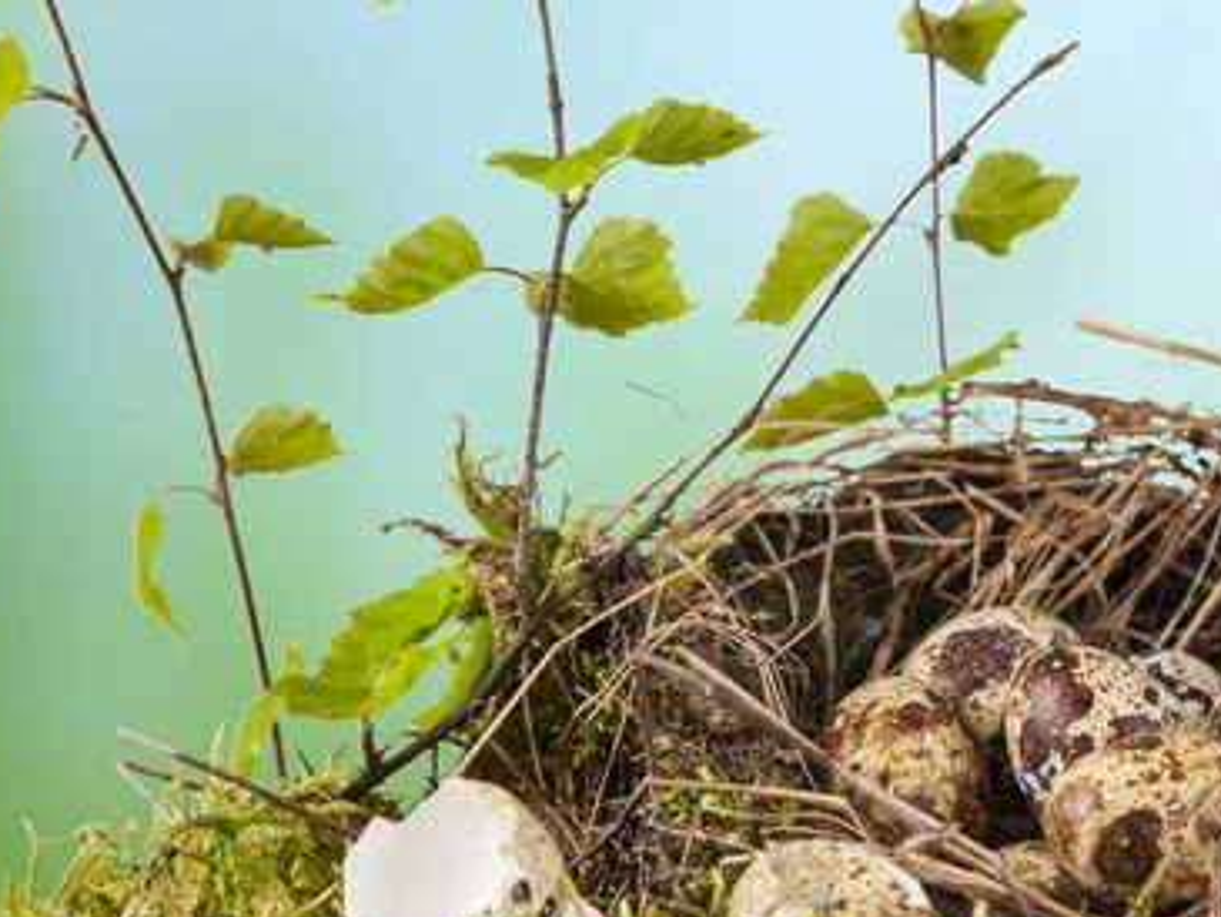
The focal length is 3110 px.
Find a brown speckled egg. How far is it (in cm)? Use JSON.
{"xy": [1165, 818], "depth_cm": 40.1}
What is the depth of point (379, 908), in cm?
39.6
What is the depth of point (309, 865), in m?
0.433
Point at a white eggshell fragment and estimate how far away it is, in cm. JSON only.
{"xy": [459, 881], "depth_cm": 40.1}
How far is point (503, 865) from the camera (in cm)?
39.8
